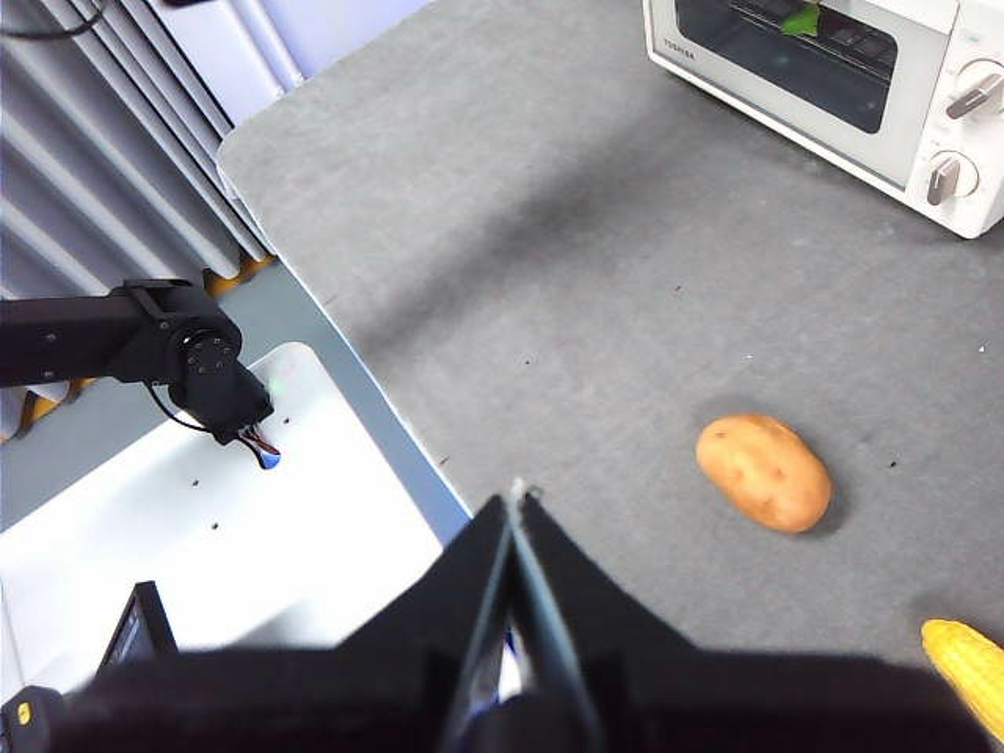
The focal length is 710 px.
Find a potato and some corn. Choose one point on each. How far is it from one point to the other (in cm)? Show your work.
Potato: pixel (750, 455), depth: about 46.0 cm
Corn: pixel (963, 654), depth: about 39.8 cm
Offset in the image plane: about 14.4 cm
Depth offset = 46.0 - 39.8 = 6.2 cm
Straight-line distance = sqrt(offset in the image plane^2 + depth offset^2) = sqrt(14.4^2 + 6.2^2) = 15.7 cm
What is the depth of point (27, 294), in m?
1.514
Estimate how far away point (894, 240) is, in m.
0.579
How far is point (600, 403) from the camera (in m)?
0.566
